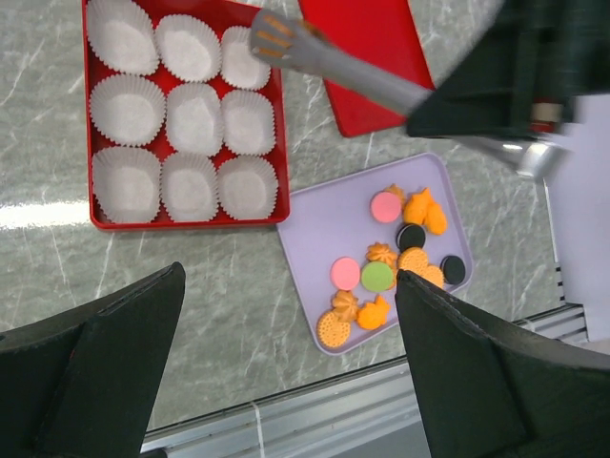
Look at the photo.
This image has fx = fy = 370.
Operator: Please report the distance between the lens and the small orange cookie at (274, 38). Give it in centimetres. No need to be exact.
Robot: about 31 cm
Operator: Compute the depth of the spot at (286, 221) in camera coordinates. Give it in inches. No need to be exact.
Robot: about 19 in
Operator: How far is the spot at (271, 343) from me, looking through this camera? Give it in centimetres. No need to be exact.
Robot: about 46 cm
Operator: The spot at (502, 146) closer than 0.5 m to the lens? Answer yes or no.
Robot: yes
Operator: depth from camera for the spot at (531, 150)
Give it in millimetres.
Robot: about 226 mm
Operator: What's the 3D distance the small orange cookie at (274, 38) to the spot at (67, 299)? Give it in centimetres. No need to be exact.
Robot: about 32 cm
